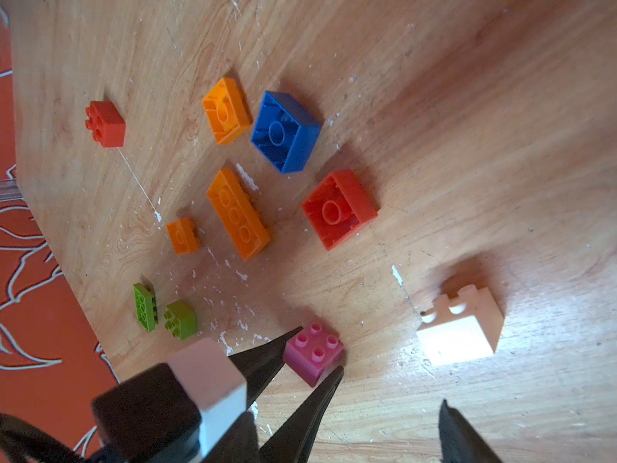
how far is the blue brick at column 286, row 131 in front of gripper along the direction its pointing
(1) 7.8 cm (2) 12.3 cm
(2)
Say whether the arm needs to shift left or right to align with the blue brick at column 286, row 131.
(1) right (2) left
(2)
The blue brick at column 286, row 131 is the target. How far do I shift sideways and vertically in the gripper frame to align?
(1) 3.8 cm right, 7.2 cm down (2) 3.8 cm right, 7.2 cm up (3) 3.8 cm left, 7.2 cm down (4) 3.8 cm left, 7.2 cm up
(4)
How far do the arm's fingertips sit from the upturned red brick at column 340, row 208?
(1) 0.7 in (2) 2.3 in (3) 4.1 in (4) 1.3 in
(3)
